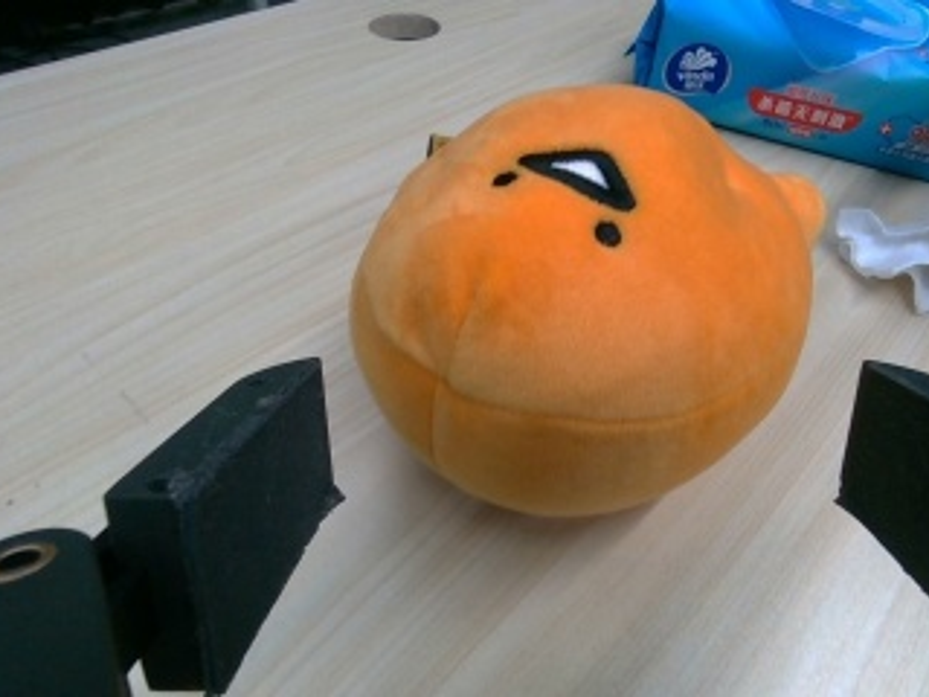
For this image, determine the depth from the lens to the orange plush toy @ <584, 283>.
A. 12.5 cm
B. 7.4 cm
A. 12.5 cm

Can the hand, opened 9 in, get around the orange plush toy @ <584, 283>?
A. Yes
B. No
A. Yes

